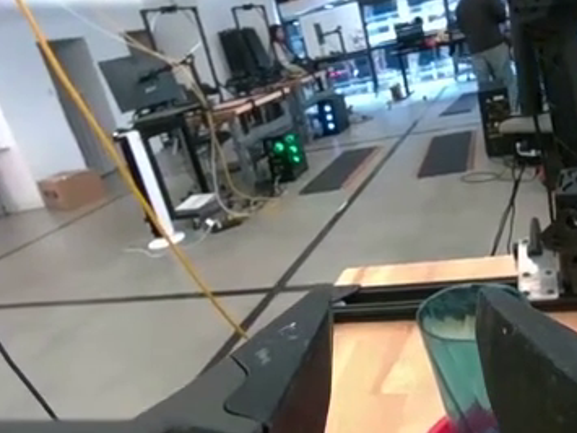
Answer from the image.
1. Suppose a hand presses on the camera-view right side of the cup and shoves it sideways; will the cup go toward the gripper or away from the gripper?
toward the gripper
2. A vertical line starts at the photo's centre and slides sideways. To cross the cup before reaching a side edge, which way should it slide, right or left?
right
